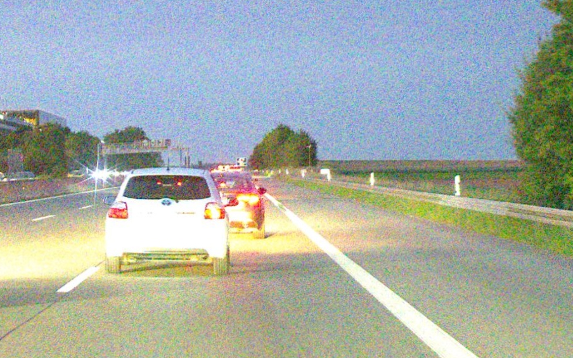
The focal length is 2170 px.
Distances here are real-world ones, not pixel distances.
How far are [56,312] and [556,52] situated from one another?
41.4m

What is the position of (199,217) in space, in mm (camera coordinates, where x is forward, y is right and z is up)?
(28793, -1151, -502)

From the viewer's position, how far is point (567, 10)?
56.4 m

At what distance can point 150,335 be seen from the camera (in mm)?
19834

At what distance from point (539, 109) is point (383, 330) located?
4259cm

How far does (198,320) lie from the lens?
71.1ft

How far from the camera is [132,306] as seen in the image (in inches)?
948

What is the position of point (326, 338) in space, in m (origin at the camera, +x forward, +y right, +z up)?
(19.28, 0.35, -1.41)

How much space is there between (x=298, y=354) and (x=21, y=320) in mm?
4579

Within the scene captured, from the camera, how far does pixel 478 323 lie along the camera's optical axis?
21.3 m

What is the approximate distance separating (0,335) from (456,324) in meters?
4.51

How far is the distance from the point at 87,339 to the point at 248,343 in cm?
141

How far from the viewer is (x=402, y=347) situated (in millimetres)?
18565

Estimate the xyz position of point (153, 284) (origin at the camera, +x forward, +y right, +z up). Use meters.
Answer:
(28.24, -1.74, -1.37)

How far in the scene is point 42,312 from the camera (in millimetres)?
22664

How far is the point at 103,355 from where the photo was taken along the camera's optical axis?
17.6 m

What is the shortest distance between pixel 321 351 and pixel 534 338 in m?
2.22

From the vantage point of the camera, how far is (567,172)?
6039 cm
